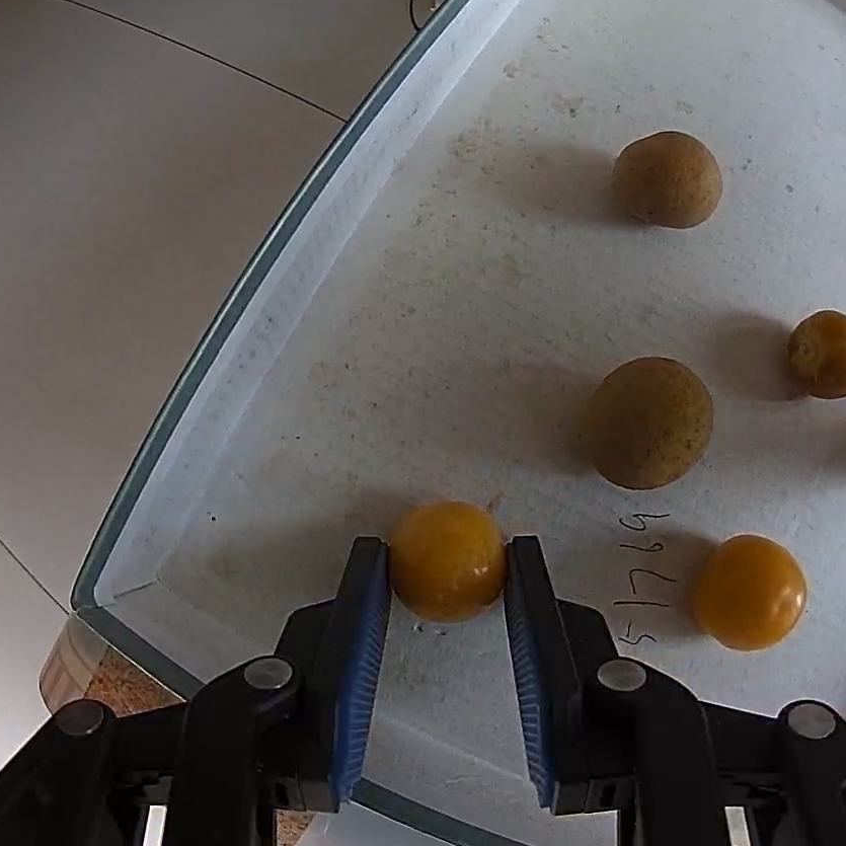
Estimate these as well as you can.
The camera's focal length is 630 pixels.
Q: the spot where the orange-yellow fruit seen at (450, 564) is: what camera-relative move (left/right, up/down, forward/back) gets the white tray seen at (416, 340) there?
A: Right by 0.7 centimetres, down by 4.3 centimetres, back by 3.0 centimetres.
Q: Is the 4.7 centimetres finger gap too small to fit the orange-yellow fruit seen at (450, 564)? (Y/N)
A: N.
